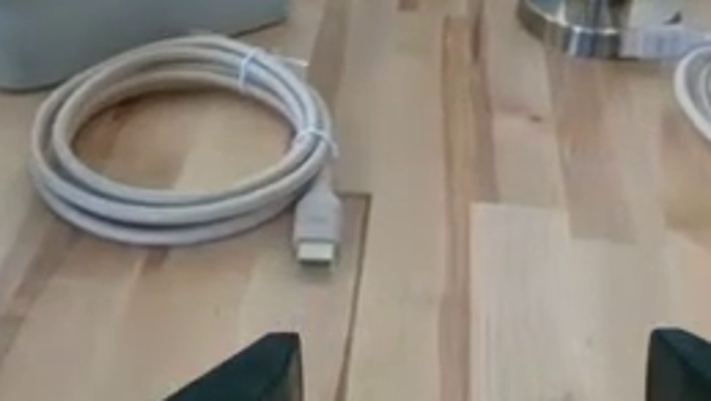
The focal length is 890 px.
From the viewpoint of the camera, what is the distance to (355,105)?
0.461 m

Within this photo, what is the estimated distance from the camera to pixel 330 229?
370 millimetres

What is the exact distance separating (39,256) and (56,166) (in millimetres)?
47

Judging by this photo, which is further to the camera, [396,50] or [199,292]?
[396,50]

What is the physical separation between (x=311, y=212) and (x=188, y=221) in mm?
51

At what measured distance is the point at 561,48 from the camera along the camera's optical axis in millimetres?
515

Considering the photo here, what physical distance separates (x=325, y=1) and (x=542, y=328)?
294 mm

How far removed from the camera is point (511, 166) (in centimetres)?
42.3

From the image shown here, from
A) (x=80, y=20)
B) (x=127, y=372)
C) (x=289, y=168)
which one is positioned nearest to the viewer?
(x=127, y=372)

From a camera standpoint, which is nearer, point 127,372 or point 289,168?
point 127,372

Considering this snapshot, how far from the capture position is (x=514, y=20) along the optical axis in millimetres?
546

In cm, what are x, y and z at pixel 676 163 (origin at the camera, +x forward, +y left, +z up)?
(42.9, -15.8, 1.8)

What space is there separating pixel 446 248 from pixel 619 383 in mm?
92

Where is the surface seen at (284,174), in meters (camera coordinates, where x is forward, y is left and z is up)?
(0.385, 0.030, 0.011)

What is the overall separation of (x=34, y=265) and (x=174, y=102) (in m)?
0.129

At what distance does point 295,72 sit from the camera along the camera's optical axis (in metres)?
0.444

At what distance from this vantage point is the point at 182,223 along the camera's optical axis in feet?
1.208

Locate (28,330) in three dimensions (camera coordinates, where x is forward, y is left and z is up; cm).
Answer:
(33.0, 11.9, -4.8)

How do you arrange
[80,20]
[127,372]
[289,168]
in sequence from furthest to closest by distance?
[80,20], [289,168], [127,372]

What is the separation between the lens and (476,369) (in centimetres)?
32.2

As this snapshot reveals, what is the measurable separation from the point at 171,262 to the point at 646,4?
32.7 cm

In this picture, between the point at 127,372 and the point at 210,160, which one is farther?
the point at 210,160

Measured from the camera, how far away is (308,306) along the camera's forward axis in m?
0.344
